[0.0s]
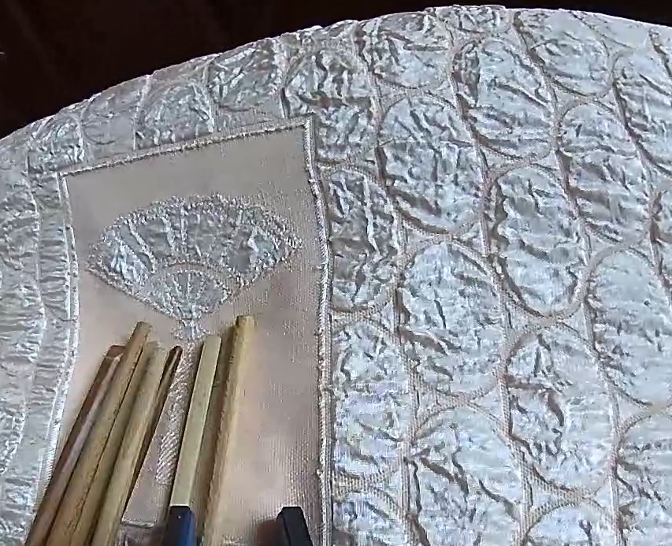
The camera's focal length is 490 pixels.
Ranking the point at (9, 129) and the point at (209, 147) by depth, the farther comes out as the point at (9, 129).
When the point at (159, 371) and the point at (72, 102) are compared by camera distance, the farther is the point at (72, 102).
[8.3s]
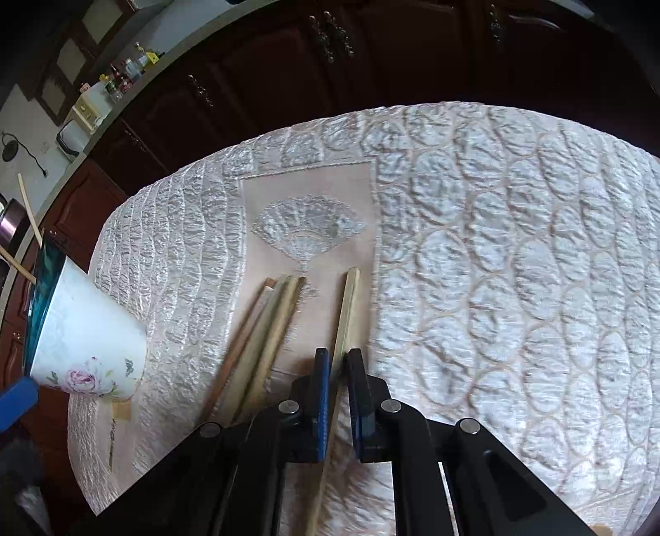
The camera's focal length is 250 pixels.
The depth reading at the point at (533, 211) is 0.103 m.
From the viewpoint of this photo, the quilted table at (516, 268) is 0.108 m away.
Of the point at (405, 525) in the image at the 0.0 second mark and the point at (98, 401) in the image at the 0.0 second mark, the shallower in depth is the point at (405, 525) in the image at the 0.0 second mark.
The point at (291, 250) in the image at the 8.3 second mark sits 0.161 m from the camera.
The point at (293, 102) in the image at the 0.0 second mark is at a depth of 0.155 m.
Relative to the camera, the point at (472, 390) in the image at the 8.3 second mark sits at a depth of 0.099 m.
